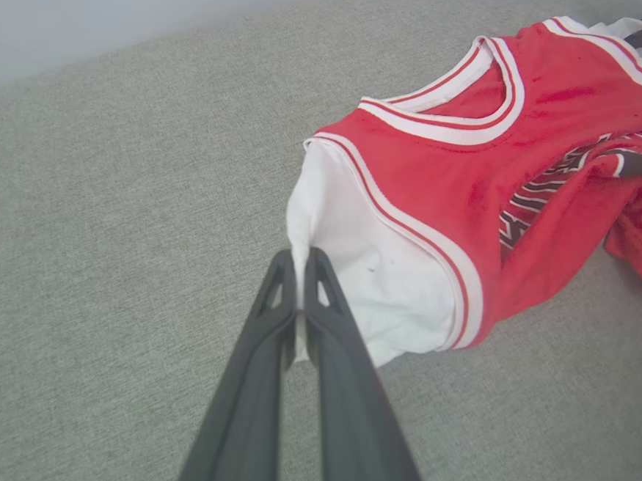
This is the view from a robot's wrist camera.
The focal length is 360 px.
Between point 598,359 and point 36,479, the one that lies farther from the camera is point 598,359.
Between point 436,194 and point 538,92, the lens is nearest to point 436,194.
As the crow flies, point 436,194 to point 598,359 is 13.3 cm.
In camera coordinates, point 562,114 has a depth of 25.7 cm.
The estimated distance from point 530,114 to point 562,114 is 2.3 cm.
